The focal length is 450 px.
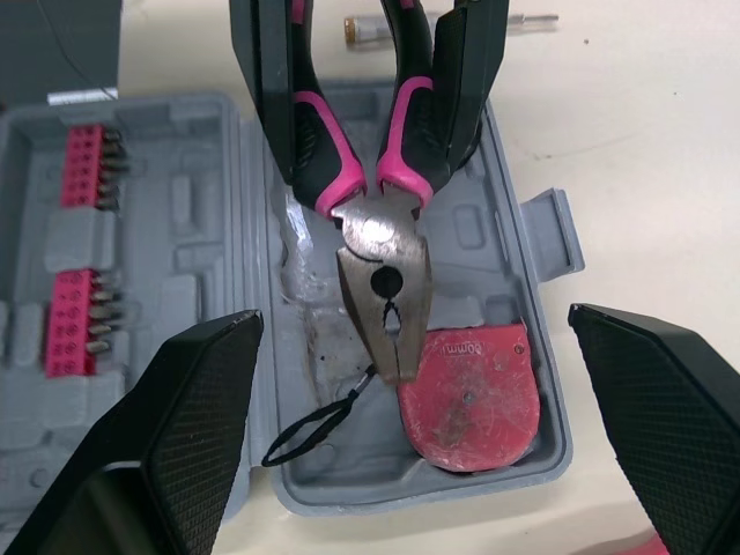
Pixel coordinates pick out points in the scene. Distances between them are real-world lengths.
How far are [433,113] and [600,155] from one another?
168mm

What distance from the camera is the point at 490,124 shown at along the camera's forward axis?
0.23 metres

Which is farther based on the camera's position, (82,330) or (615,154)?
(615,154)

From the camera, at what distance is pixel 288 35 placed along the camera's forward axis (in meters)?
0.12

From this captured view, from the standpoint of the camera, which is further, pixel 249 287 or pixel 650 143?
pixel 650 143

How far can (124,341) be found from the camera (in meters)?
0.20

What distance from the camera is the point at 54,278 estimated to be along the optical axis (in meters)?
0.20

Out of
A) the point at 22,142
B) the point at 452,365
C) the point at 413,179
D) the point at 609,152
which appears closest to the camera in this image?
the point at 413,179

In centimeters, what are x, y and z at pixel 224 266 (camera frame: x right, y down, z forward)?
(-6.5, -0.6, 20.2)

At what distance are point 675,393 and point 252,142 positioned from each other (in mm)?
211

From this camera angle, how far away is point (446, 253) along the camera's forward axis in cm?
21.6

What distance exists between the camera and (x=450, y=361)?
19.1 cm

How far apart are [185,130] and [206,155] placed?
0.060 ft

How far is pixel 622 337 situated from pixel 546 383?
12.4 cm

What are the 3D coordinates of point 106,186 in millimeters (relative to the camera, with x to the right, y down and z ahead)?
(-129, -45, 219)

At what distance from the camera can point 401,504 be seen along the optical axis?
0.18 meters

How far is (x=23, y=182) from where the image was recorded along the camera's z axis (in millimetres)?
222
